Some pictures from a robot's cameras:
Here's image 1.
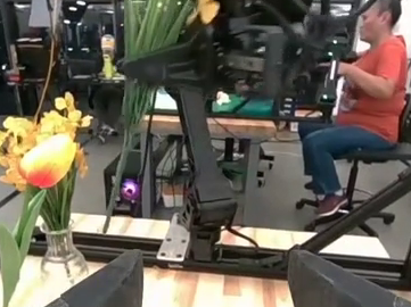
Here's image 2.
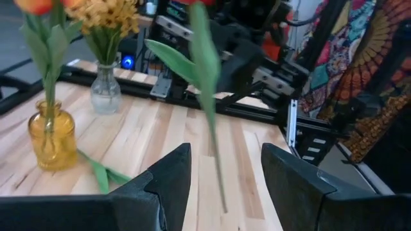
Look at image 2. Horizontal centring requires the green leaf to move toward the right.
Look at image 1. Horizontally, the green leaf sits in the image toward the left.
